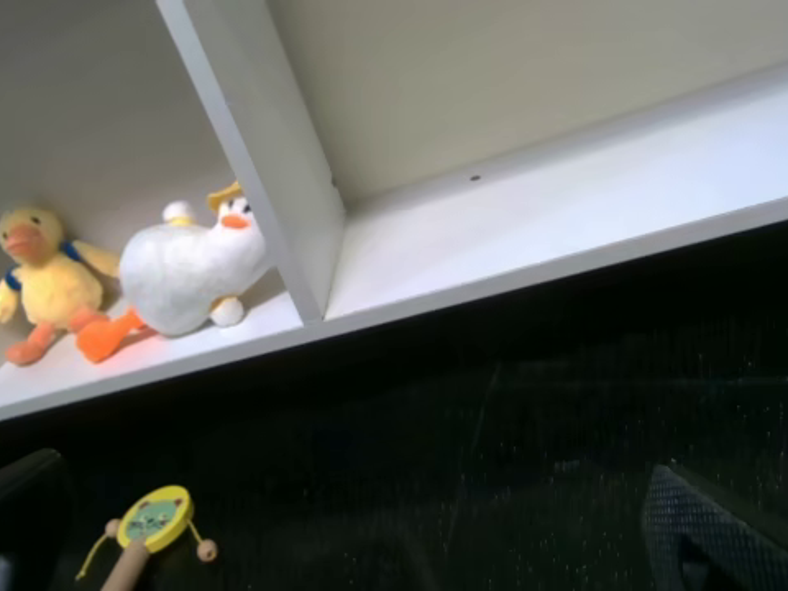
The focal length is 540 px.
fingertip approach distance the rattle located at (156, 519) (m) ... 0.159
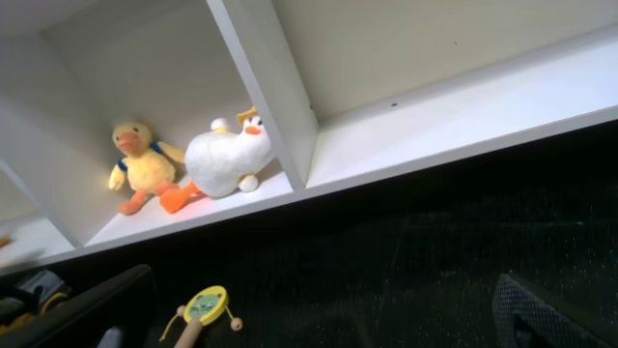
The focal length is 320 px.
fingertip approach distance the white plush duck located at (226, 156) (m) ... 0.237
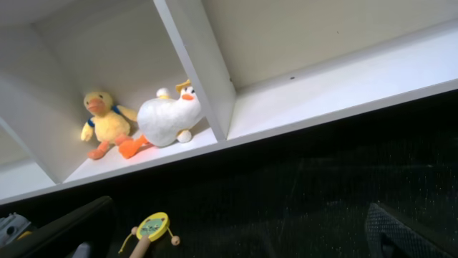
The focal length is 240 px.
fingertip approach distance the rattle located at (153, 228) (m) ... 0.157
